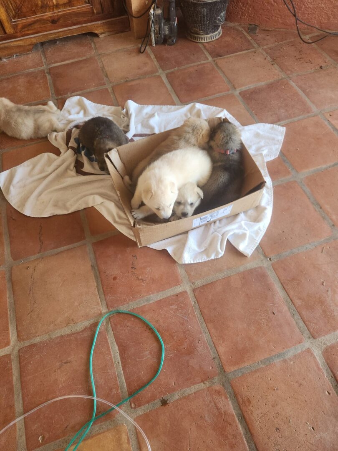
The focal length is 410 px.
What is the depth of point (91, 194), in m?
1.677
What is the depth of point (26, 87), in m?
2.152
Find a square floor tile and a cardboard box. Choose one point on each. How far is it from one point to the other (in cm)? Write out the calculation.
Square floor tile: at (176, 345), depth ≈ 136.2 cm
Cardboard box: at (167, 230), depth ≈ 144.5 cm
Gap across the image ≈ 38.3 cm
Depth gap = 144.5 - 136.2 = 8.3 cm
Total distance = √(gap across the image² + depth gap²) = √(38.3² + 8.3²) = 39.2 cm
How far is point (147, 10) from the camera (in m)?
2.212
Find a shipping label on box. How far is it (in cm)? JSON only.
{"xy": [212, 216], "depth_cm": 147.0}
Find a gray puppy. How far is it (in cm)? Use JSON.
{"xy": [223, 167], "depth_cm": 156.3}
